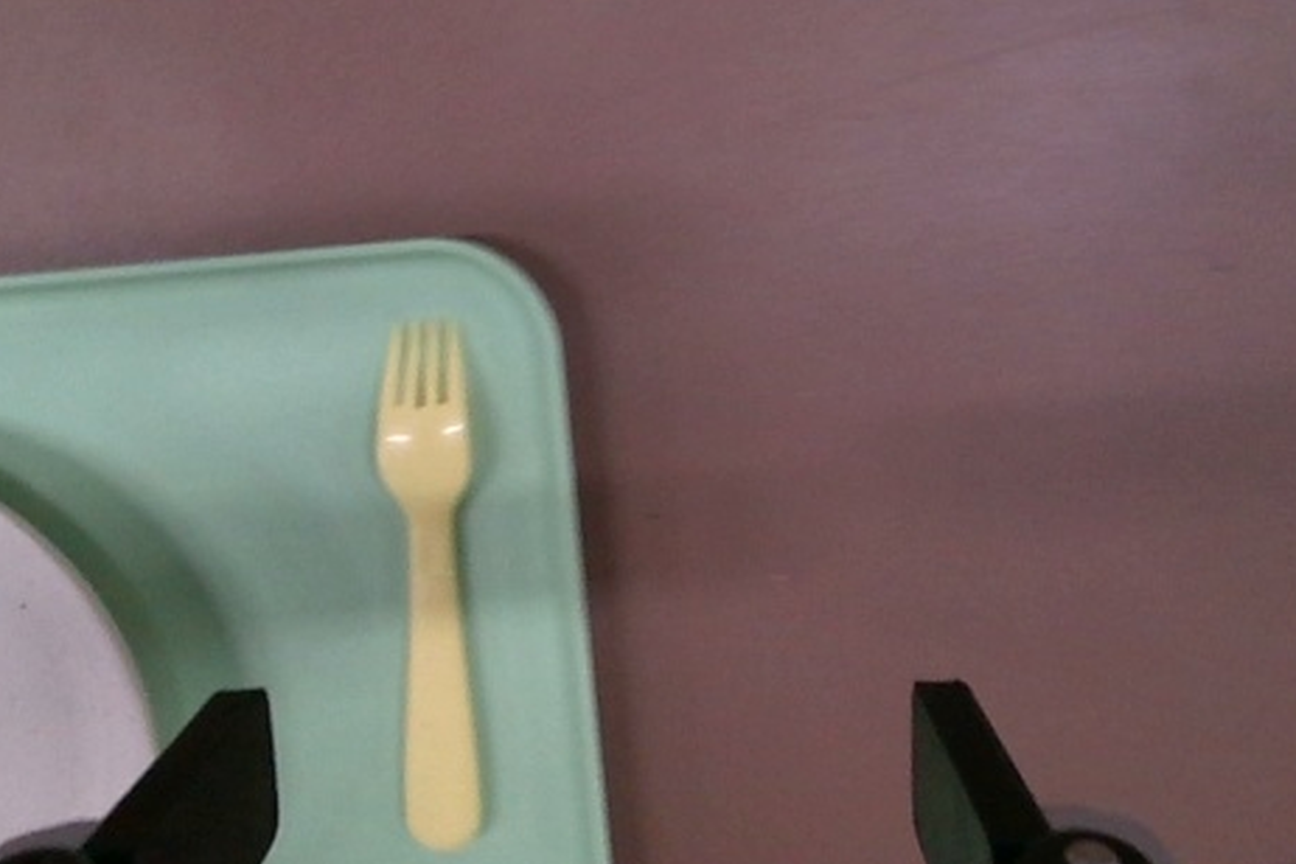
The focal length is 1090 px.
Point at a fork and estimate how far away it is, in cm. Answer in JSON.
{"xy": [424, 433], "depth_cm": 30.5}
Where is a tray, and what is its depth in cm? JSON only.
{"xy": [169, 413], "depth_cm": 31.2}
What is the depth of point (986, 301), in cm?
30.7
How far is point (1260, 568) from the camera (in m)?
0.315
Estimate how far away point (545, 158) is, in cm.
30.4
